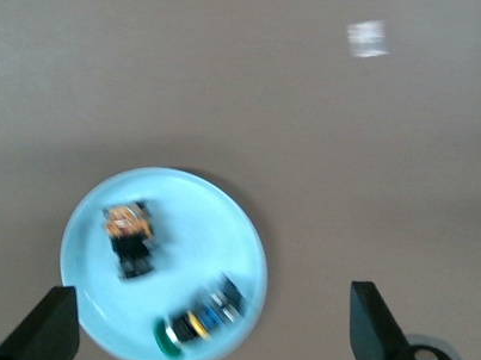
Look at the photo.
The lateral correction needed for the blue plate at (207, 239) is to the left.
Ignoring sideways offset, the blue plate at (207, 239) is ahead of the fingertips along the gripper's axis by 0.262 m.
